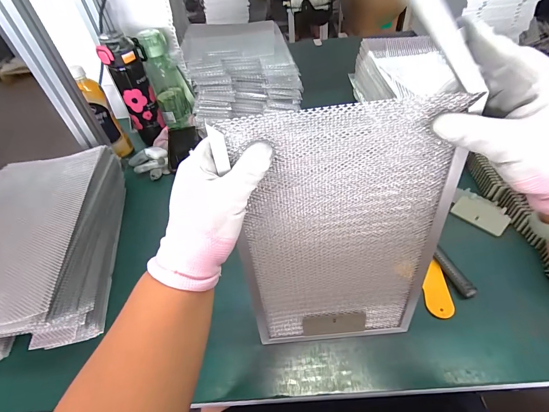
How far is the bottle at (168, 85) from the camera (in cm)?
77.9
